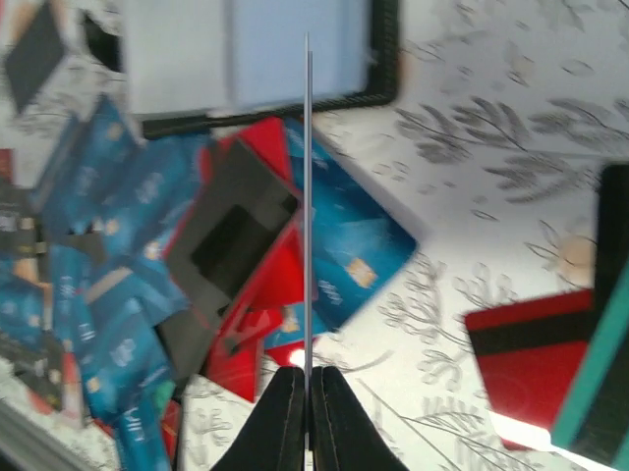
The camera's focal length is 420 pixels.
1. In this picture, how far from the camera is point (226, 170)?
8.3in
2. Tell me how far into the scene point (78, 269) sits, measured from the camera.
11.4in
3. If you measured straight from point (467, 71) to point (188, 247) with a ruler, what would you get?
6.2in
4. Camera distance of point (619, 194)?
5.4in
5. Which is further off, point (188, 247) or point (467, 71)?
Point (188, 247)
6. For the log: distance between point (619, 194) and point (78, 269)?
12.1in
7. Tell me the distance from the viewpoint to point (334, 90).
6.9in
